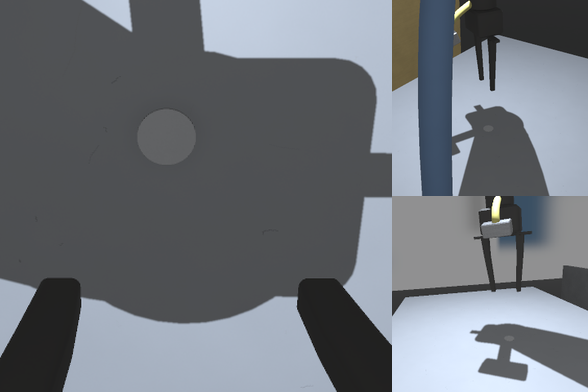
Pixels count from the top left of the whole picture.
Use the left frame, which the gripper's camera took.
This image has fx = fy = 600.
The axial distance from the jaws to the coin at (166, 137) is 0.119 metres.
